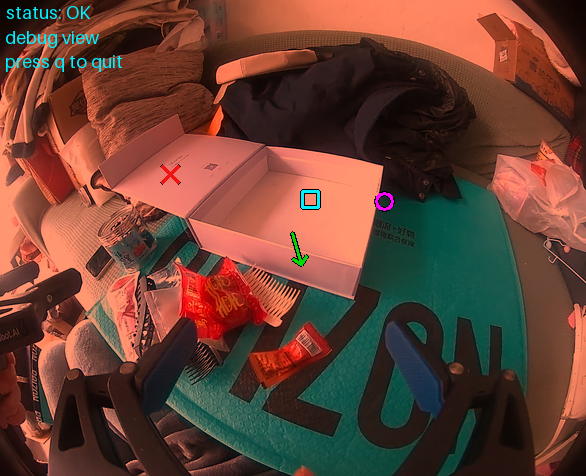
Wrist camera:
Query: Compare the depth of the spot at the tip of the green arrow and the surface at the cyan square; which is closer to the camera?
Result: spot at the tip of the green arrow
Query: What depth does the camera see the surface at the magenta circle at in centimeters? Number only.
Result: 36.4
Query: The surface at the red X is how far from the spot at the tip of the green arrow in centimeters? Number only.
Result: 27.9
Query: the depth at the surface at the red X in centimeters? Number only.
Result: 33.1
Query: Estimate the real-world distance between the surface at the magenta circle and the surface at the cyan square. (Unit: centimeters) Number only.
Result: 13.2
